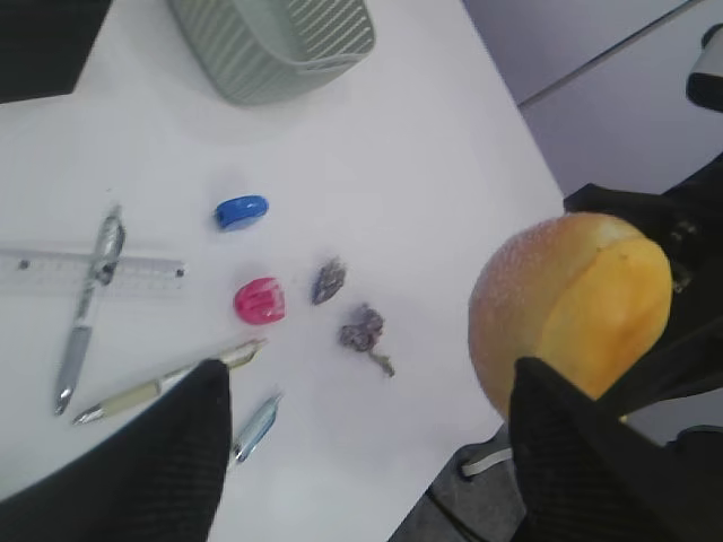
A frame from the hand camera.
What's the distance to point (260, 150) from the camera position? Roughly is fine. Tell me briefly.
The camera depth at point (260, 150) is 52cm.
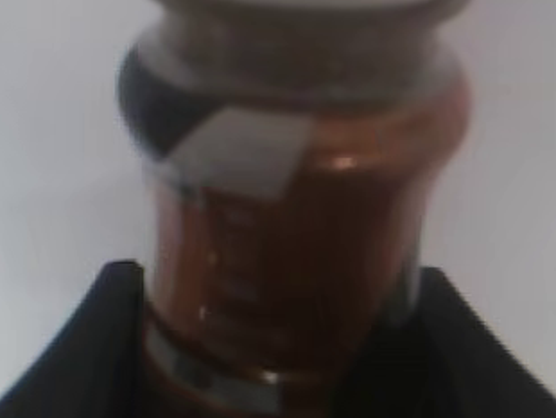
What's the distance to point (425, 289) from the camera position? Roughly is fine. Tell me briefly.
The camera depth at point (425, 289) is 11cm.
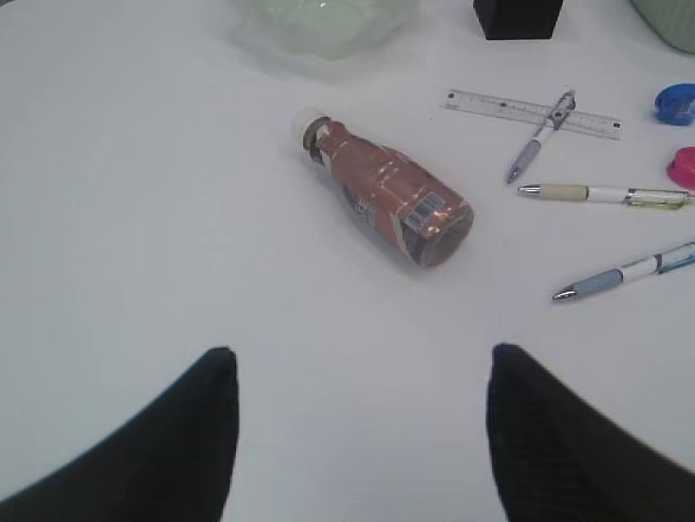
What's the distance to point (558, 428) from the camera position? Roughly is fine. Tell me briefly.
The camera depth at point (558, 428) is 9cm.
